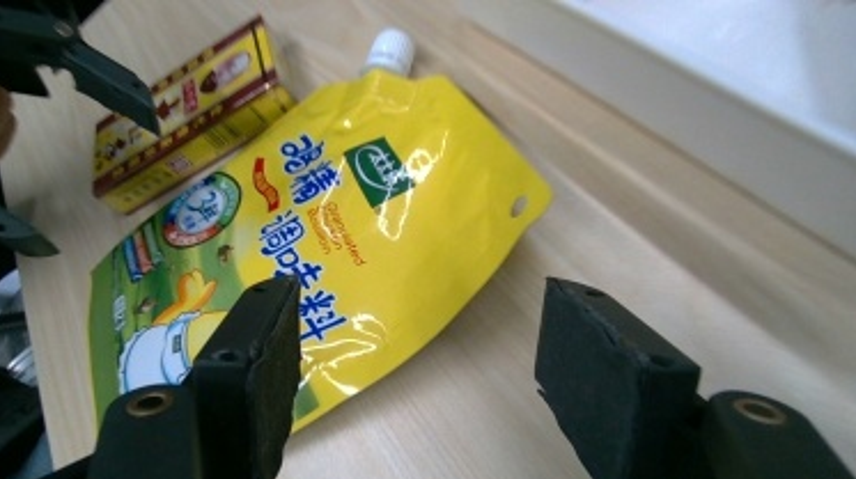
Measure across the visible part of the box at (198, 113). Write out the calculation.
Actual size ≈ 11.9 cm
Opposite edges: (94, 183), (276, 62)
Size in pixels = √((276 − 94)² + (183 − 62)²) = 219 px
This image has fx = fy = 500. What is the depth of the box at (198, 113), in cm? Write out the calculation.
Depth = focal length × actual size ÷ size in pixels = 500 × 11.9 ÷ 219 = 27.2 cm
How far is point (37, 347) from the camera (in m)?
0.273
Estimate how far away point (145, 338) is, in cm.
20.6
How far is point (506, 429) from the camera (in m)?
0.156
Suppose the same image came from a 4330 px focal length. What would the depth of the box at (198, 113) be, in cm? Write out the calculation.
Depth = focal length × actual size ÷ size in pixels = 4330 × 11.9 ÷ 219 = 235.3 cm
